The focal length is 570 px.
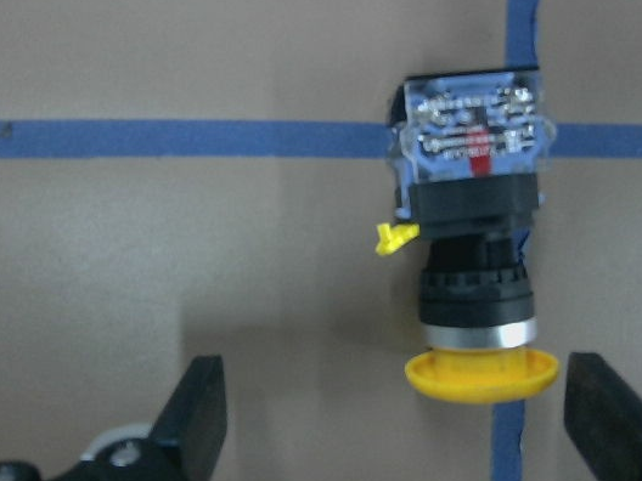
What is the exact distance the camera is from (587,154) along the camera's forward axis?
6.40 inches

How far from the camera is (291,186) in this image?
0.160 metres

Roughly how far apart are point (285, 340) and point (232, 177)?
0.048 metres

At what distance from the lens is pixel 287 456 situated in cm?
16.7

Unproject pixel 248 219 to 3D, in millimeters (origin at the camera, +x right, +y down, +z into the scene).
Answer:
(-20, -6, 160)

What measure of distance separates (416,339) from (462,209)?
0.049 m

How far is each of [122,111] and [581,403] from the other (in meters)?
0.139

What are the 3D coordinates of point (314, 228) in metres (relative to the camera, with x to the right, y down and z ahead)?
(-0.002, -0.003, 0.161)

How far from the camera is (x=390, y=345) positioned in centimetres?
16.6

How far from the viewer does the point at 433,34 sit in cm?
15.7

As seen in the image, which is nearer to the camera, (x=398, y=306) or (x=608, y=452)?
(x=608, y=452)

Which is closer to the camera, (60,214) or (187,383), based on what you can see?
(187,383)

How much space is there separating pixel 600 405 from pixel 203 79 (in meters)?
0.127

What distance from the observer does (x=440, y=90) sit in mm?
132

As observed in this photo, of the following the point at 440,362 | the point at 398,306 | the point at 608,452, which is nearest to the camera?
the point at 608,452

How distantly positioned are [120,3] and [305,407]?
4.82 inches

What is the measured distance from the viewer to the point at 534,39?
15.8cm

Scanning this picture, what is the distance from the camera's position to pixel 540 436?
170 mm

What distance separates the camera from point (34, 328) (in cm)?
16.1

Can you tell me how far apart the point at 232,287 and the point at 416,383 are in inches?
2.24

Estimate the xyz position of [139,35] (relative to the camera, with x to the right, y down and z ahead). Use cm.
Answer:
(-4.8, -5.5, 15.4)

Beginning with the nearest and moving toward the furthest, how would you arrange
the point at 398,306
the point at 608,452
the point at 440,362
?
1. the point at 608,452
2. the point at 440,362
3. the point at 398,306

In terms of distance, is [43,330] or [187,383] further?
[43,330]
